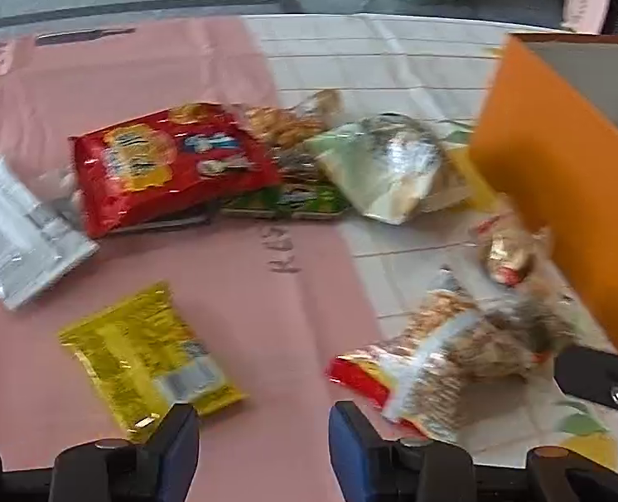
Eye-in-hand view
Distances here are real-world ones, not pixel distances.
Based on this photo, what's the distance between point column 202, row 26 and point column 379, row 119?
10.7 in.
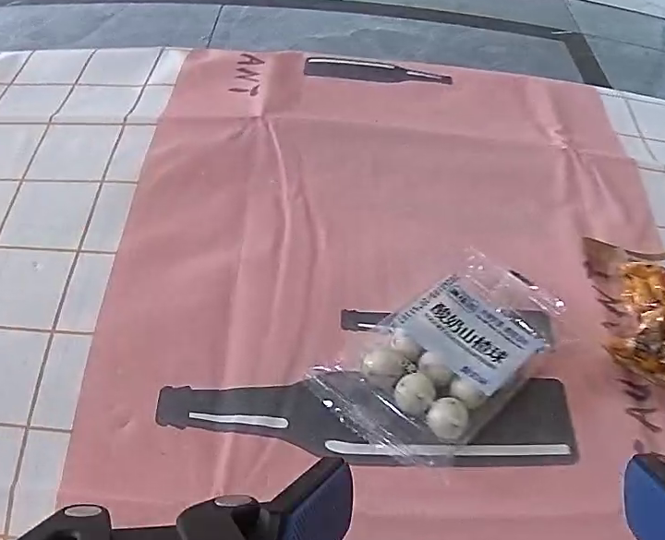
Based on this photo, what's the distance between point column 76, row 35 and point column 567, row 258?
46.7 in.
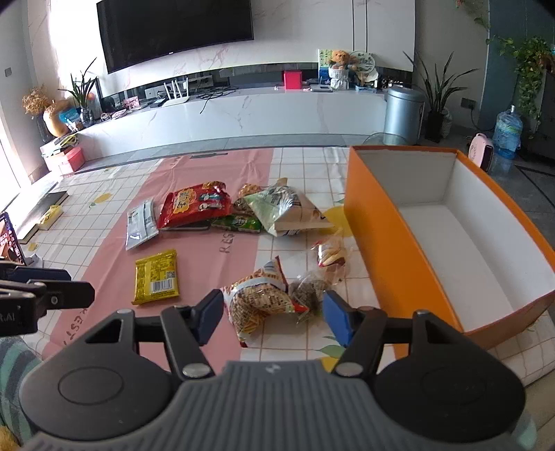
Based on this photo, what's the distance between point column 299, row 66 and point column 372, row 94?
22.8 in.
